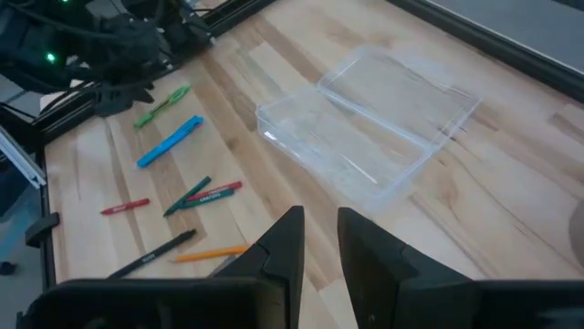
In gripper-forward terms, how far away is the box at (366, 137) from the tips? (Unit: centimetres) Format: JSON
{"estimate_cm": 31.6}

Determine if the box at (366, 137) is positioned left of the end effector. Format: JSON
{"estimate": false}

